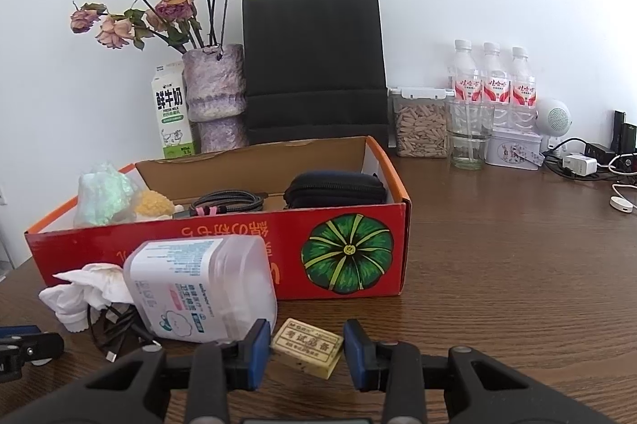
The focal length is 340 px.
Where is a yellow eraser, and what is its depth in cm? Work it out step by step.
Position in the image: (308, 354)
Opposite edges: (299, 369), (314, 326)
Apparent size = sqrt((314 - 299)^2 + (369 - 326)^2) = 46 px
Real size: about 1.9 cm
Distance from the camera = focal length * real size / apparent size = 340 * 1.9 / 46 = 14.0 cm
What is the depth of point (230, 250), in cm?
17.8
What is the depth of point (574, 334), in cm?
17.1
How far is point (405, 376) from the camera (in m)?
0.08
